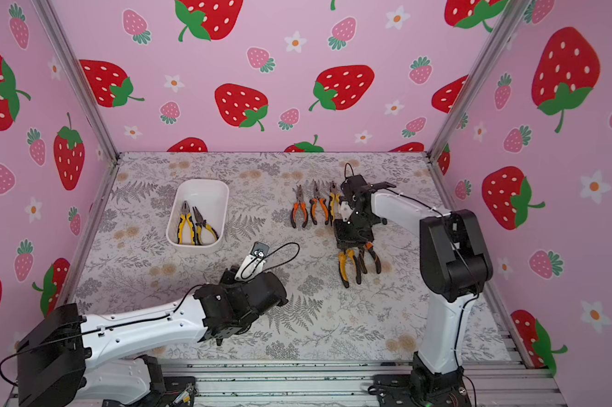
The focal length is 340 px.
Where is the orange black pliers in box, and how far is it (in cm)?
(313, 202), 108.8 cm
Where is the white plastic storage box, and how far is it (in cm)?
(210, 195), 109.6 cm
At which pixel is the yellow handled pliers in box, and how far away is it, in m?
(334, 195), 1.096 m
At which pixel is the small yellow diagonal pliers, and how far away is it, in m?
(201, 223), 1.034 m
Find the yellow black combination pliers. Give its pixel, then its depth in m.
(186, 214), 1.050 m
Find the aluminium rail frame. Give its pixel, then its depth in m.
(236, 398), 0.757 m
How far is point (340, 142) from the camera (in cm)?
123.7
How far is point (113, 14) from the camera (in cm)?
88.5
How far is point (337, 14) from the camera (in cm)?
90.2
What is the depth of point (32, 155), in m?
0.83
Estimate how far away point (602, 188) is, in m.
0.66
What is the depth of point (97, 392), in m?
0.52
